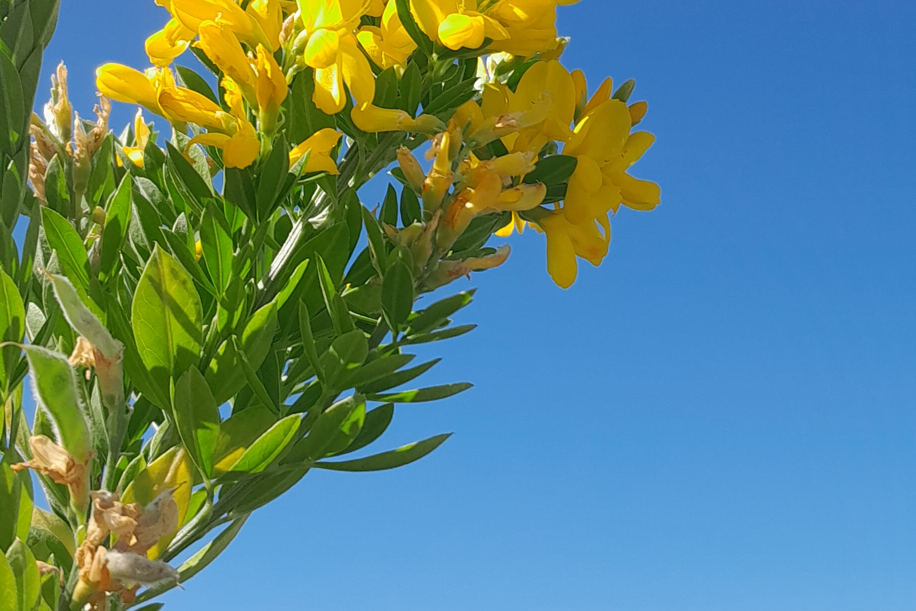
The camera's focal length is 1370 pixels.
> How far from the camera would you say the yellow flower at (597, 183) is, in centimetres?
Its depth is about 18.2 cm.
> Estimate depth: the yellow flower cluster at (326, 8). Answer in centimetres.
Roughly 16.6 cm from the viewpoint.
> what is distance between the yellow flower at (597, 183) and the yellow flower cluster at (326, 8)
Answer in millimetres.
My estimate is 45 mm.
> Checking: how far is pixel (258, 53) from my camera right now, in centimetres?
Approximately 17.6 cm.
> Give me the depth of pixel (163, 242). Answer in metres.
The camera is 0.170 m from pixel (163, 242).
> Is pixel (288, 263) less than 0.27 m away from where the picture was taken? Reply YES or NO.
YES
